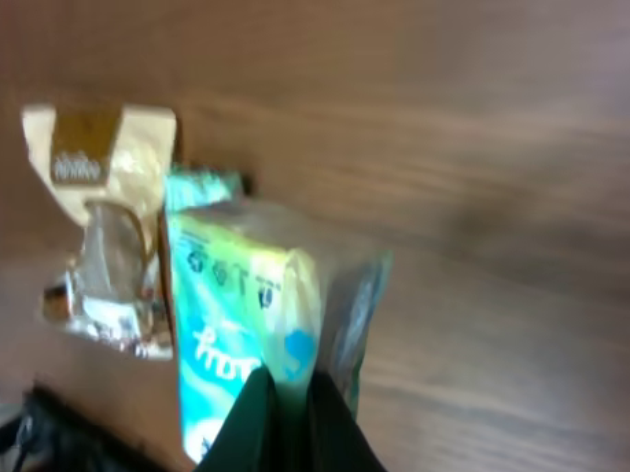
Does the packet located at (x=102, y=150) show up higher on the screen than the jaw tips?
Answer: yes
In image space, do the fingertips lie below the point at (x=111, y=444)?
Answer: no
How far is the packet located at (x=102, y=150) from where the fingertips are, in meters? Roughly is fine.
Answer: approx. 0.32 m
